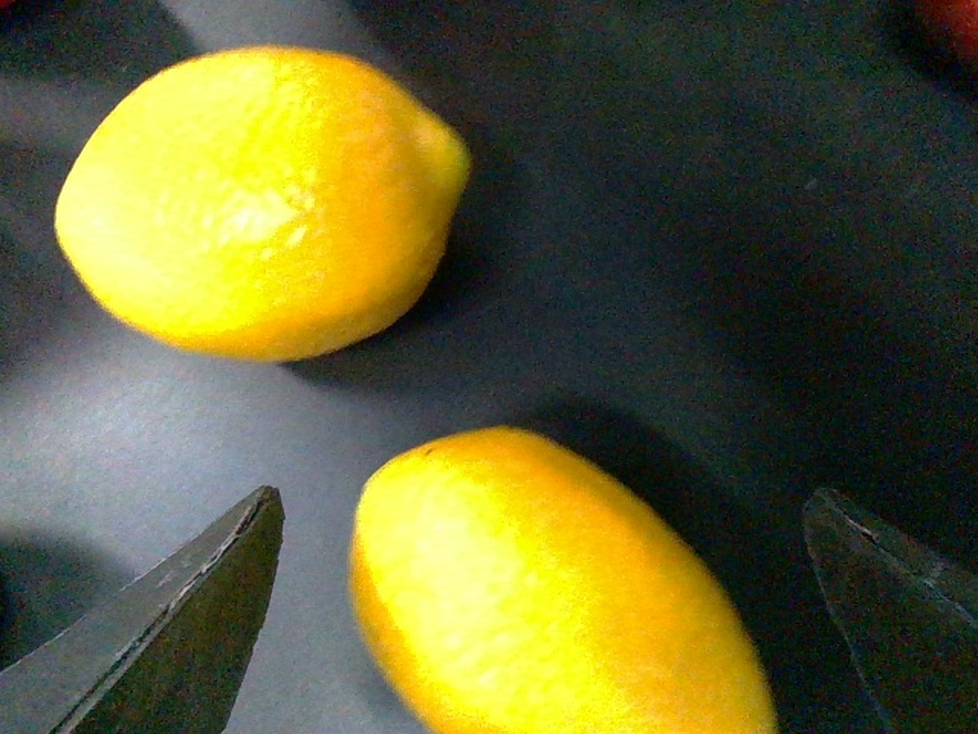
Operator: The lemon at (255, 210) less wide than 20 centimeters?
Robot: yes
